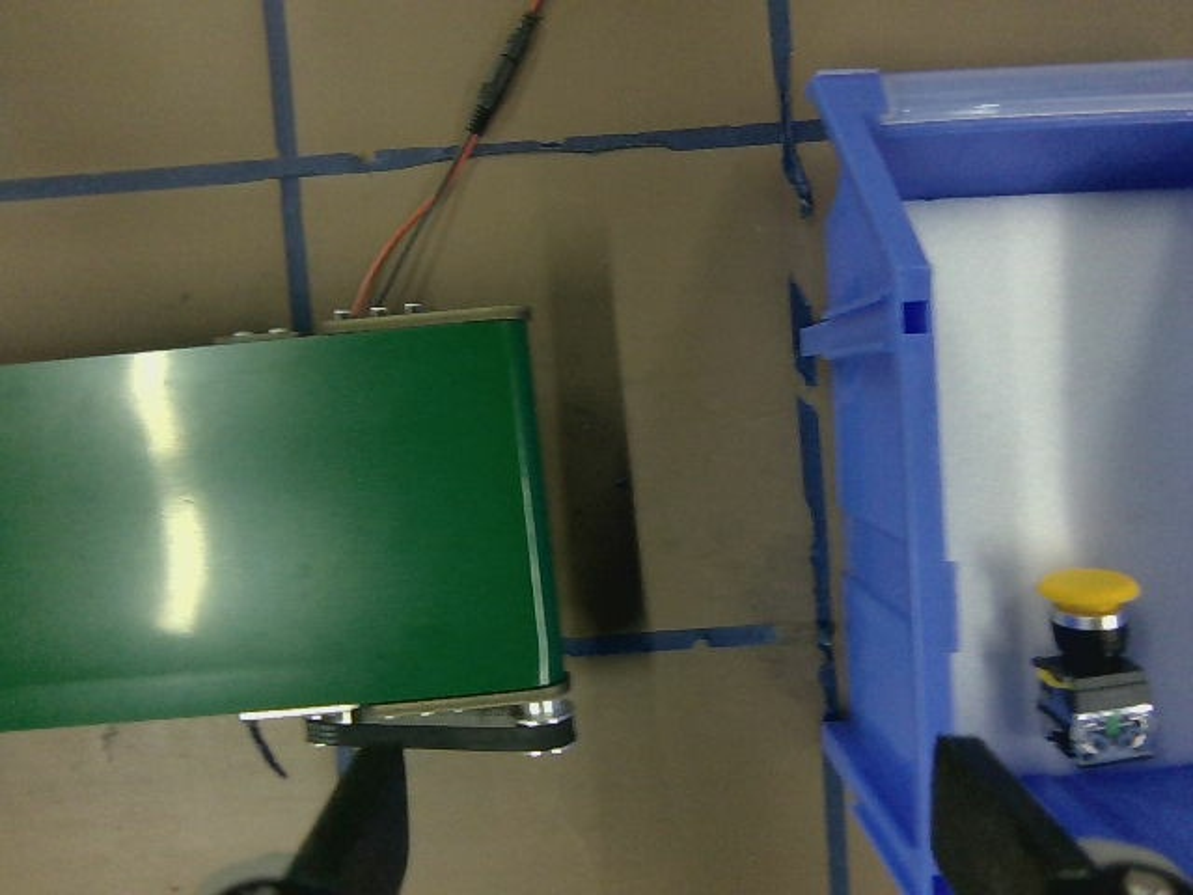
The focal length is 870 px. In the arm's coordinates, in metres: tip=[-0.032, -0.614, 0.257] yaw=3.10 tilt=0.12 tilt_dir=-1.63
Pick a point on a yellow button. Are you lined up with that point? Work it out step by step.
Yellow button: pixel (1083, 592)
Spot straight below the gripper: (626, 572)
Error right in the picture ≈ 0.191 m
Error up in the picture ≈ -0.004 m
Picture right, in the arm's axes = (cos(yaw), sin(yaw)) = (cos(3.10), sin(3.10)) = (-0.999, 0.042)
Picture up, in the arm's axes = (-sin(yaw), cos(yaw)) = (-0.042, -0.999)
Move = error right * picture right + error up * picture up = 0.191 * (-0.999, 0.042) + (-0.004) * (-0.042, -0.999) = (-0.191, 0.012) m
Goal = tip + move = (-0.032, -0.614) + (-0.191, 0.012) = (-0.223, -0.602) m
Length of the move = sqrt((-0.191)^2 + 0.012^2) = 0.191 m
Lined up (within 0.02 m)? 0.191 >= 0.02, so no
